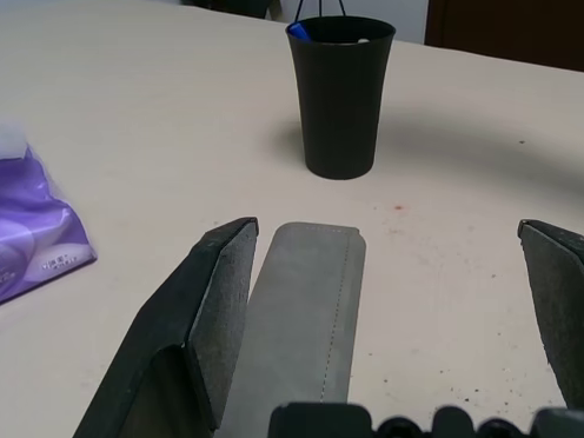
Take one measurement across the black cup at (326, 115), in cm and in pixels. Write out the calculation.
Real size ~ 13.1 cm
Edges: (317, 175), (342, 17)
Apparent size = sqrt((342 - 317)**2 + (175 - 17)**2) = 160 px
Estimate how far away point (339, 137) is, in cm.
35.8
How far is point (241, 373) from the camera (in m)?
0.202
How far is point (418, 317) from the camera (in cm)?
25.9
